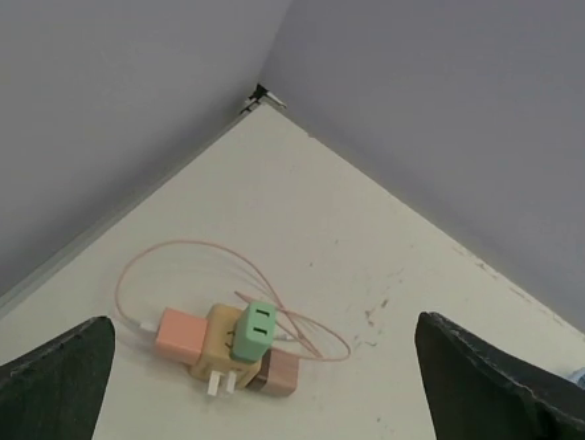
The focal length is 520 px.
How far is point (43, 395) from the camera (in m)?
0.104
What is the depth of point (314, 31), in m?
0.749
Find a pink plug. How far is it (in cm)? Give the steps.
Location: (181, 334)
Opposite edges: (173, 359), (187, 313)
Apparent span = √((187 - 173)² + (359 - 313)²) = 48 px
Actual span ≈ 4.3 cm
Distance = focal length × actual span / apparent span = 520 × 4.3 / 48 = 46.6 cm
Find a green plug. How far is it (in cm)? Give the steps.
Location: (256, 328)
Opposite edges: (247, 362), (262, 302)
Apparent span = √((262 - 247)² + (362 - 302)²) = 62 px
Actual span ≈ 5.4 cm
Distance = focal length × actual span / apparent span = 520 × 5.4 / 62 = 45.3 cm
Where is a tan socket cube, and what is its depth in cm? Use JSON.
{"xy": [221, 339], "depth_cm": 47.0}
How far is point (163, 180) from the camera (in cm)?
63.1
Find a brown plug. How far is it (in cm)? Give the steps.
Location: (282, 374)
Opposite edges: (269, 395), (286, 353)
Apparent span = √((286 - 269)² + (395 - 353)²) = 45 px
Actual span ≈ 4.3 cm
Distance = focal length × actual span / apparent span = 520 × 4.3 / 45 = 49.7 cm
